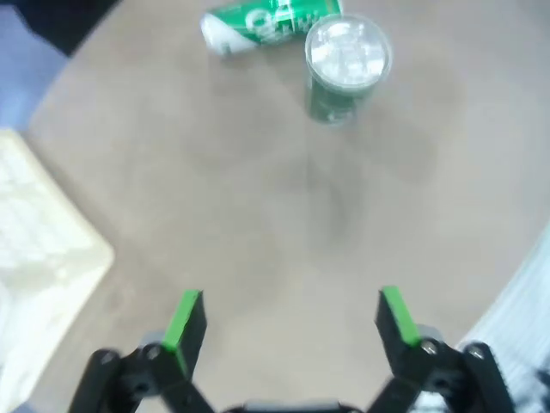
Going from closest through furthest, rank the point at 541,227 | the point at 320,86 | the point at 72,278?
the point at 320,86 < the point at 72,278 < the point at 541,227

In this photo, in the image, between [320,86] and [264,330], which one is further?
[264,330]

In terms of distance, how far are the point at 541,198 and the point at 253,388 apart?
1.371 feet

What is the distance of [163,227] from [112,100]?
15.9cm

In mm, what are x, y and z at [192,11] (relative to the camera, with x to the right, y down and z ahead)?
(-92, -227, 296)

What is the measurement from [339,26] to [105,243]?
0.309 m

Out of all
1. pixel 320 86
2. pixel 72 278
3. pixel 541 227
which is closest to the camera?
pixel 320 86

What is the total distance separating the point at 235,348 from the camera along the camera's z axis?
31.3cm

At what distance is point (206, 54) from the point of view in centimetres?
29.8

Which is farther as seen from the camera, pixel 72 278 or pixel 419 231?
pixel 419 231

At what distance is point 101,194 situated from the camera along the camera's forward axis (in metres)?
0.312

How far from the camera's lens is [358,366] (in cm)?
30.7

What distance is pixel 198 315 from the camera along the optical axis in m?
0.126

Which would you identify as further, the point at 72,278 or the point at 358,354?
the point at 358,354

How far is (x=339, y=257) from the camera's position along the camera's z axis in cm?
30.2

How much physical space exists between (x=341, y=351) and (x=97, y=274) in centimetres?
27.6

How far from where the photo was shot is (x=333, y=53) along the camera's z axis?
0.547ft

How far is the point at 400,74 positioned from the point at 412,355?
28.9 centimetres

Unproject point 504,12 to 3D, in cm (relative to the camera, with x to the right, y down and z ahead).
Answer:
(31.3, -27.0, 27.2)

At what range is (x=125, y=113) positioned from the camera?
30.6cm

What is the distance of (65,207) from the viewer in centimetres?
30.2

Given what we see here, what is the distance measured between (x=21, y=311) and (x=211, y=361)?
8.21 inches

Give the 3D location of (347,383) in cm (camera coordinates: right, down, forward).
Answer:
(8.3, 19.3, 30.9)
